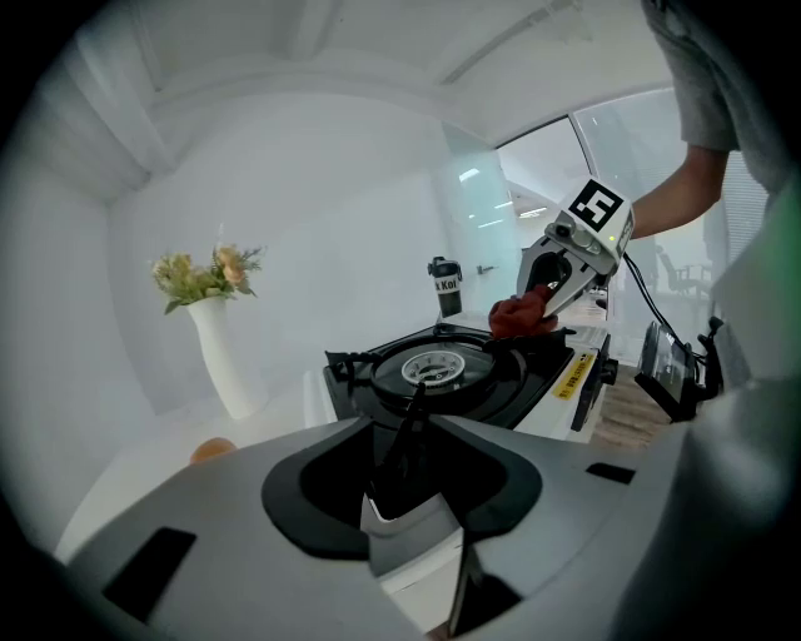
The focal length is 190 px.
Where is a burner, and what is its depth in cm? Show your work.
Pixel: (434, 368)
Opposite edges: (401, 369), (463, 369)
Span in pixels = 463 - 401 = 62 px
Physical span ~ 6.6 cm
Depth = focal length * physical span / span in pixels = 190 * 6.6 / 62 = 20.2 cm
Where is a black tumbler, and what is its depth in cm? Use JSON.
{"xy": [444, 284], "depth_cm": 57.8}
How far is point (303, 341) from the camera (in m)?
0.931
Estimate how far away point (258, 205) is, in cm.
75.1
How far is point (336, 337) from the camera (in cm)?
101.5
